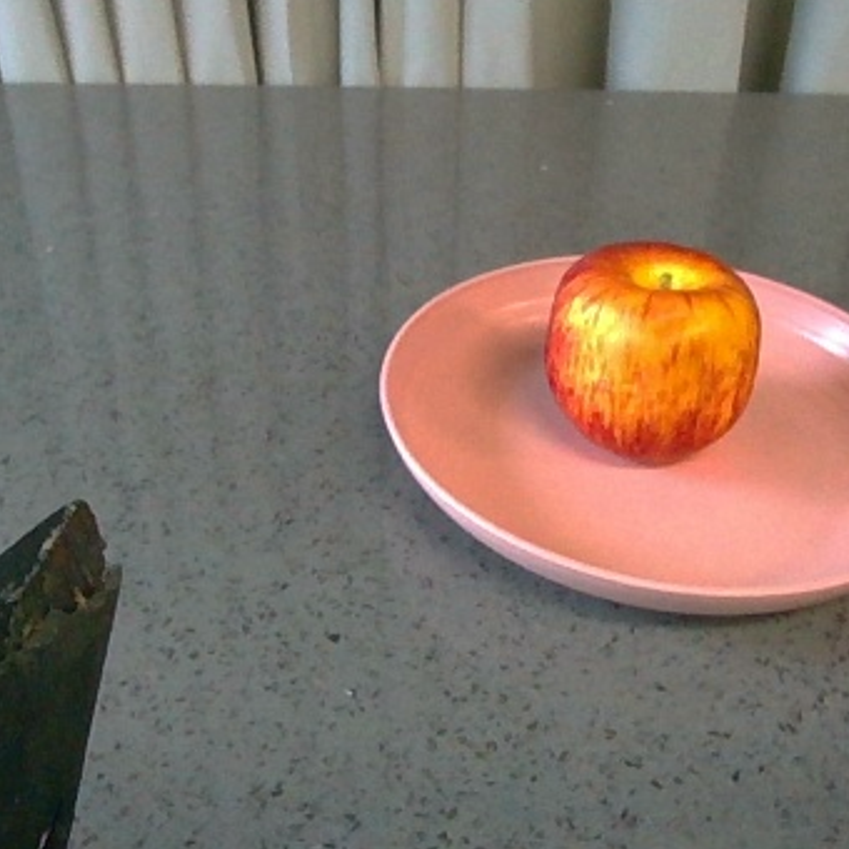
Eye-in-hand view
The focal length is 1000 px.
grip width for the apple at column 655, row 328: 6.7 cm
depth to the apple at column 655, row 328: 31.0 cm
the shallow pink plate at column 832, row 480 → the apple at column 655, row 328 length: 8.7 cm
